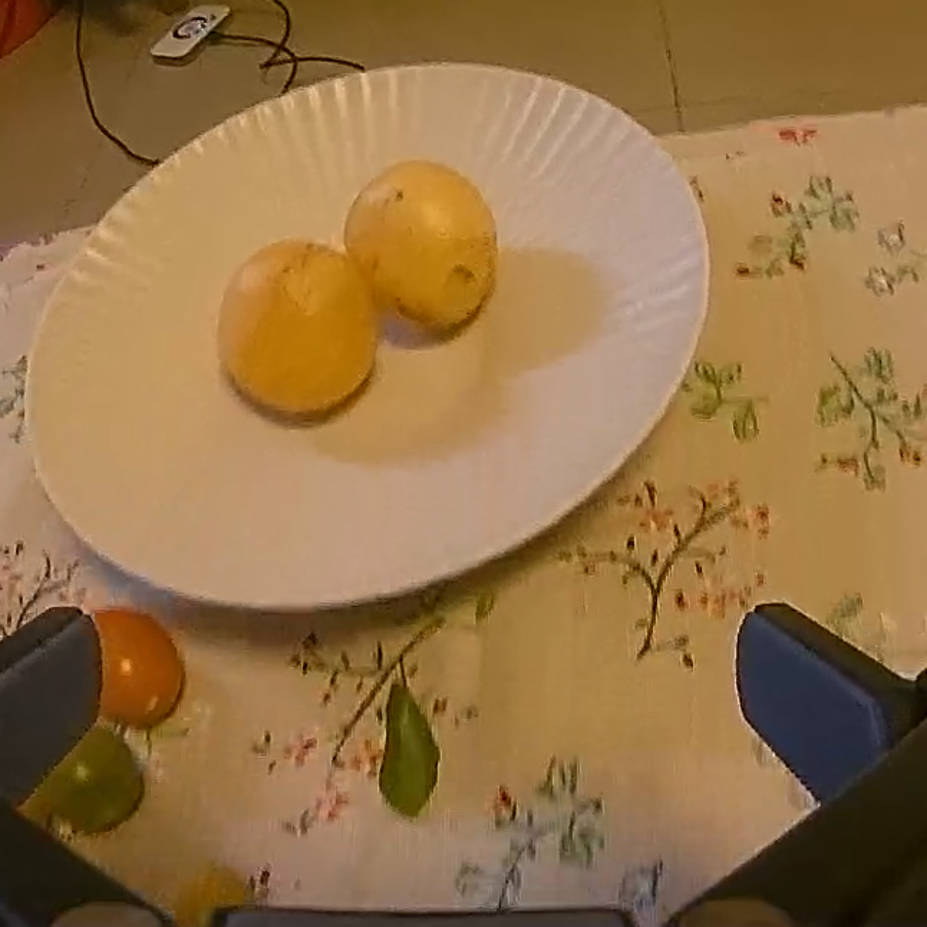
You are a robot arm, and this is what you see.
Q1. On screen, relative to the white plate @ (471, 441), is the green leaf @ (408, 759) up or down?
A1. Down

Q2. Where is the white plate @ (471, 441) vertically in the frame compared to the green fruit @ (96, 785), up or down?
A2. Up

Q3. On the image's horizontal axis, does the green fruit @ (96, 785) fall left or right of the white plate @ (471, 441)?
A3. Left

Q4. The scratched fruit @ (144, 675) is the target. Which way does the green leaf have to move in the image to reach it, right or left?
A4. Left

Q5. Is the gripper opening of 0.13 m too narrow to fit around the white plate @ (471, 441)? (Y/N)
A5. Y

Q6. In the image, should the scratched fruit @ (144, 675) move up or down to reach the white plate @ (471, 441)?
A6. Up

